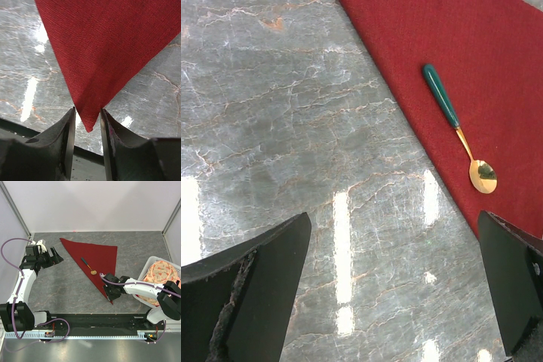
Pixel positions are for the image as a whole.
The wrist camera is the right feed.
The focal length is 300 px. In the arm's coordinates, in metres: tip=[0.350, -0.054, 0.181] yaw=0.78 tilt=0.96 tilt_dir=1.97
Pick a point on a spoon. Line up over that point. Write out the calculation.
Spoon: pixel (458, 128)
Spot straight below the gripper: (315, 198)
Offset right in the image ≈ 0.178 m
Offset up in the image ≈ 0.082 m
Image right, in the arm's axes = (cos(yaw), sin(yaw)) = (cos(0.78), sin(0.78)) = (0.711, 0.703)
Image up, in the arm's axes = (-sin(yaw), cos(yaw)) = (-0.703, 0.711)
Move = offset right * image right + offset up * image up = 0.178 * (0.711, 0.703) + 0.082 * (-0.703, 0.711) = (0.069, 0.183) m
New position = tip + move = (0.350, -0.054) + (0.069, 0.183) = (0.419, 0.129) m
Distance to move = sqrt(0.069^2 + 0.183^2) = 0.196 m
Already lined up (within 0.02 m)? 0.196 >= 0.02, so no
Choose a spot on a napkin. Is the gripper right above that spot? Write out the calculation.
Napkin: pixel (489, 76)
Spot straight below the gripper: (315, 198)
Offset right in the image ≈ 0.236 m
Offset up in the image ≈ 0.159 m
Image right, in the arm's axes = (cos(yaw), sin(yaw)) = (cos(0.78), sin(0.78)) = (0.711, 0.703)
Image up, in the arm's axes = (-sin(yaw), cos(yaw)) = (-0.703, 0.711)
Move = offset right * image right + offset up * image up = 0.236 * (0.711, 0.703) + 0.159 * (-0.703, 0.711) = (0.056, 0.279) m
New position = tip + move = (0.350, -0.054) + (0.056, 0.279) = (0.406, 0.225) m
Distance to move = sqrt(0.056^2 + 0.279^2) = 0.285 m
Lined up (within 0.02 m)? 0.285 >= 0.02, so no
